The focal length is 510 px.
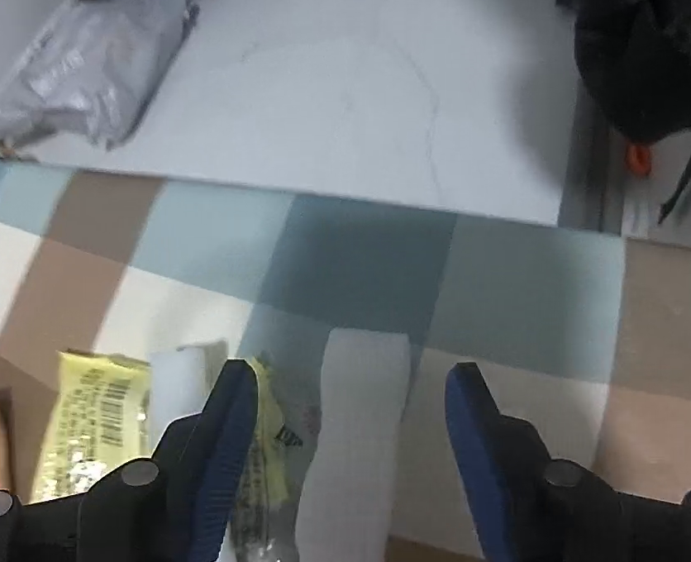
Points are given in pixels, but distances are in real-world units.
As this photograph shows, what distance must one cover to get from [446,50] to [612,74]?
55.1 cm

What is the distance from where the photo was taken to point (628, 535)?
0.06 m

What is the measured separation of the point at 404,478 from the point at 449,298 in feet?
0.20

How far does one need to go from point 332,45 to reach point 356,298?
78.8 cm

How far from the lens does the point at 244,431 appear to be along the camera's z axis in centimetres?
10.4

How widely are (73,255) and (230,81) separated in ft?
2.40

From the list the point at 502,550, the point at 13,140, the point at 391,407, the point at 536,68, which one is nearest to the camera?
the point at 502,550

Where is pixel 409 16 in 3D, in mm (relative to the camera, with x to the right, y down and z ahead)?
(117, -484, 841)

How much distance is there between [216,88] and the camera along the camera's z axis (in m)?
0.85

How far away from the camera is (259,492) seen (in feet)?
0.51

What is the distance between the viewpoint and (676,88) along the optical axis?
241 millimetres

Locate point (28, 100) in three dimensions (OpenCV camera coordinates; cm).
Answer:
(-58.8, -32.0, 76.4)

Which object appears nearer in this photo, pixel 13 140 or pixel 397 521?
pixel 397 521

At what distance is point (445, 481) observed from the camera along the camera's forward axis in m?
0.15

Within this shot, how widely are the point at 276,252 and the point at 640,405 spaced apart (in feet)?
0.46

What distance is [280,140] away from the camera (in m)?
0.77

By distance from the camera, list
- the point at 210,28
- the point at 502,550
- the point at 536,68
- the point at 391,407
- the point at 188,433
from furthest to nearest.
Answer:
the point at 210,28 > the point at 536,68 > the point at 391,407 > the point at 188,433 > the point at 502,550

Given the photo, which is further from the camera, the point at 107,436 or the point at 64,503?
the point at 107,436

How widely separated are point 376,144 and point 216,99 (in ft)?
1.04

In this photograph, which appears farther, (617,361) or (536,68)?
(536,68)

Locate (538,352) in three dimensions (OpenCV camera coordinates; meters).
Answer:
(0.063, 0.024, 0.157)

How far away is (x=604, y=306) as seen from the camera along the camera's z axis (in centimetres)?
15.7

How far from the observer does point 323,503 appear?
126 millimetres
